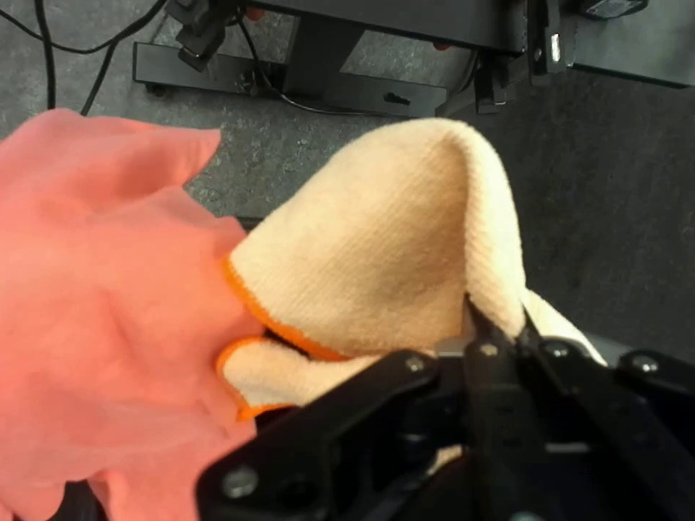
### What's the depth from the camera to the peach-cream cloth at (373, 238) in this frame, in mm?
164 mm.

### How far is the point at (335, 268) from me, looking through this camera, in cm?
17.1 cm.

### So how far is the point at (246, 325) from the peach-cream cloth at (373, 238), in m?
0.057 m.

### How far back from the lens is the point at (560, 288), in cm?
126.4 cm.

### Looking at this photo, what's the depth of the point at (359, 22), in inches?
15.9 in.

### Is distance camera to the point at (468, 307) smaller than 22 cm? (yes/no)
Yes.

